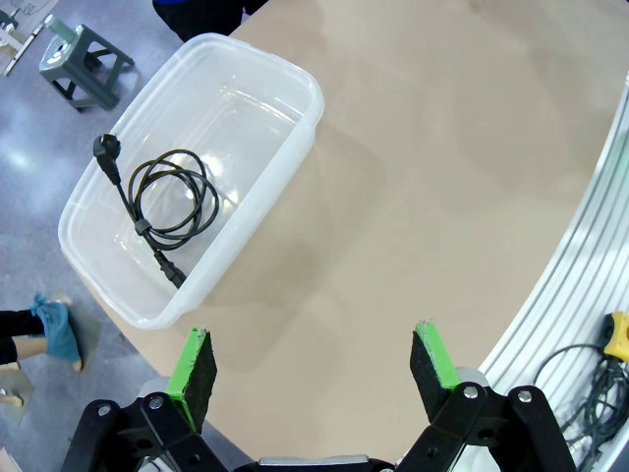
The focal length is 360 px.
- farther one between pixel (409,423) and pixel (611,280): pixel (611,280)
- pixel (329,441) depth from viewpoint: 16 in
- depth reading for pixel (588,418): 18 in
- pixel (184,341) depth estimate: 18 in
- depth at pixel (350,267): 17 in
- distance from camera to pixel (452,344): 16 in
